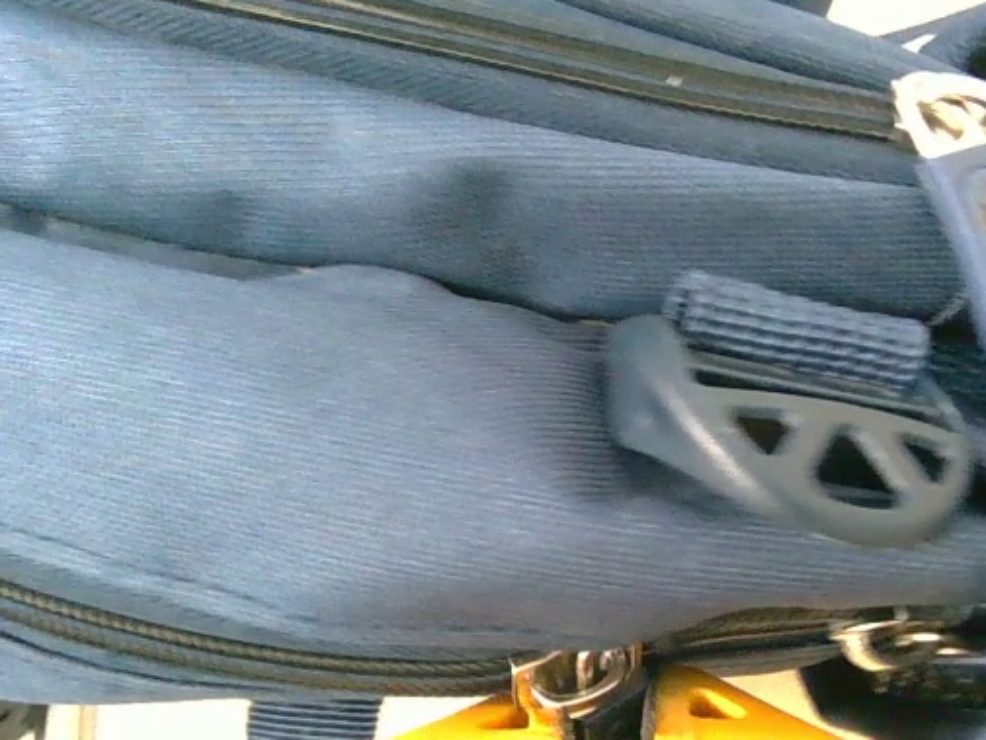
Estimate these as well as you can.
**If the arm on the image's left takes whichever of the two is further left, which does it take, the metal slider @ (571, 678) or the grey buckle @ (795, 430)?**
the metal slider

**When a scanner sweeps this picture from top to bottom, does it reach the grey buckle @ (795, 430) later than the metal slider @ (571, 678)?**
no

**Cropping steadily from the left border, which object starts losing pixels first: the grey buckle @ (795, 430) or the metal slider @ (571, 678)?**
the metal slider

